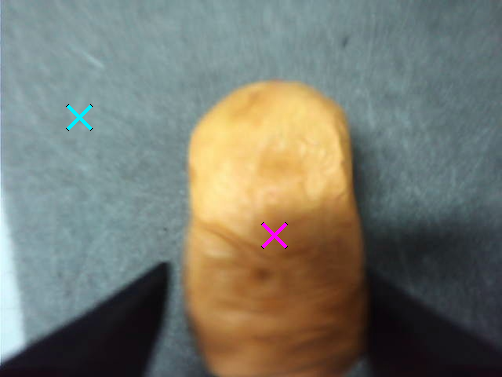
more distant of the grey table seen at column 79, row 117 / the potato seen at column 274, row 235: grey table
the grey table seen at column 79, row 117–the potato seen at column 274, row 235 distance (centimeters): 9.9
